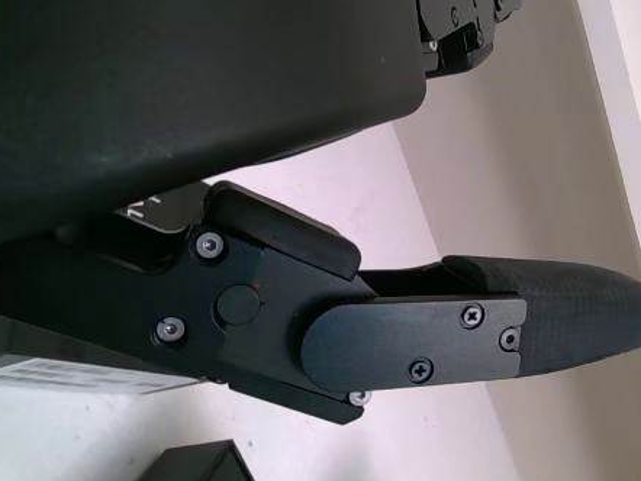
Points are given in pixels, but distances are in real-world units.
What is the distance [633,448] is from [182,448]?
26.15 inches

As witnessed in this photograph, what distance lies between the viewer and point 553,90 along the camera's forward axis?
568 mm

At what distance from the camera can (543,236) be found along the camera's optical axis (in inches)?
25.25

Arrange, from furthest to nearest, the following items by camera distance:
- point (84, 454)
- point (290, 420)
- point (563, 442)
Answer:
point (563, 442)
point (290, 420)
point (84, 454)

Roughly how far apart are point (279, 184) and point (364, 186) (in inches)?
5.87

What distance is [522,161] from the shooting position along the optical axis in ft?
2.006

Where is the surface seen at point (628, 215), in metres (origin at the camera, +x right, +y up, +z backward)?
(0.339, 0.028, -0.596)

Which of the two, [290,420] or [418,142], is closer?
[290,420]

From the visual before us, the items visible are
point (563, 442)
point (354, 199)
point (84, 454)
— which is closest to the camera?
point (84, 454)

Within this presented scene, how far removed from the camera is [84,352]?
0.634 feet

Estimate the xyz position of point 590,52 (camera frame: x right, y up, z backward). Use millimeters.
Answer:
(269, 187, -538)

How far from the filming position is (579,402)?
69.3 cm

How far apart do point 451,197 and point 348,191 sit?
19.5cm

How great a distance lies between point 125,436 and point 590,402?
0.622 meters

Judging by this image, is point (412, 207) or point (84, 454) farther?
point (412, 207)

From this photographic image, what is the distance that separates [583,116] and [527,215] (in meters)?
0.127

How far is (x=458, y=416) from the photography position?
60.2 cm

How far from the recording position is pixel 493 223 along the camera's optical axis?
2.146 ft

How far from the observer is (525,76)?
0.572 meters

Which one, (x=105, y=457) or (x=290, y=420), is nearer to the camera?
(x=105, y=457)

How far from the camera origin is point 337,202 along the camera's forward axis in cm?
49.1

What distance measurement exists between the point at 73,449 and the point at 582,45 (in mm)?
546

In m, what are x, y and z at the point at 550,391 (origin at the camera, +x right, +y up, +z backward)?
(0.291, -0.192, -0.700)
